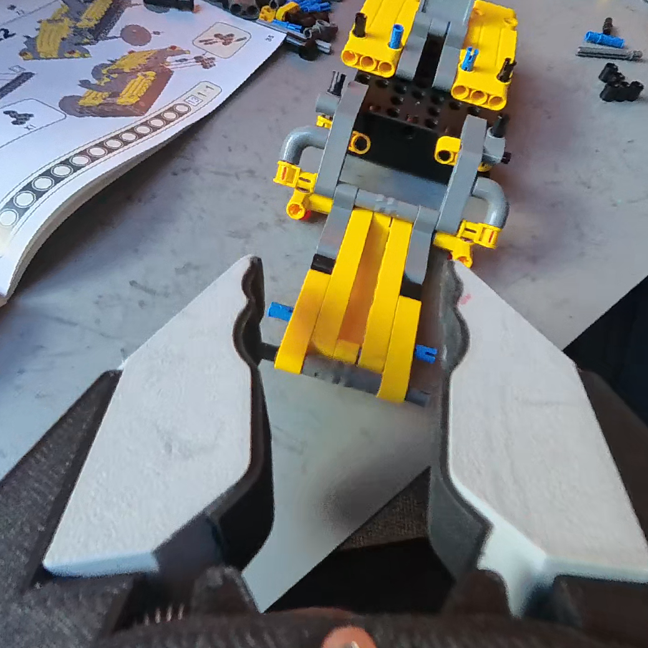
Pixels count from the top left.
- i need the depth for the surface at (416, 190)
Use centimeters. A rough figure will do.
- 21 centimeters
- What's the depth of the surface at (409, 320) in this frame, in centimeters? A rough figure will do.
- 16 centimeters
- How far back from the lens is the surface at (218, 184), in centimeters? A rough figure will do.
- 20 centimeters
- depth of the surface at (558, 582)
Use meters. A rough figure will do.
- 0.06 meters
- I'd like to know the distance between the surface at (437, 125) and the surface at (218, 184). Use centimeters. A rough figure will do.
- 9 centimeters
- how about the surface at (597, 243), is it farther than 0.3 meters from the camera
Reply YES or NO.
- NO
